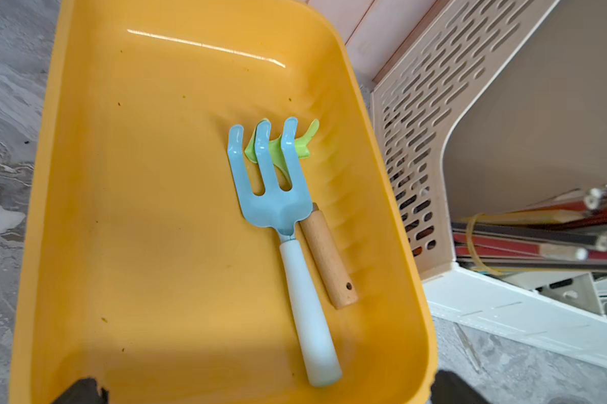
The lateral and vertical move bringing the gripper in line with the white file organizer at pixel (452, 63) is 173 millimeters to the right and 47 millimeters up.
The left-right offset of the wooden handle at pixel (343, 294) with respect to the end effector is 63 millimeters to the right.
The TCP must translate sideways to align with the light blue hand rake at pixel (275, 209), by 9 millimeters to the right.
For the fingertips to be even with the white file organizer at pixel (452, 63), the arm must advance 271 millimeters.
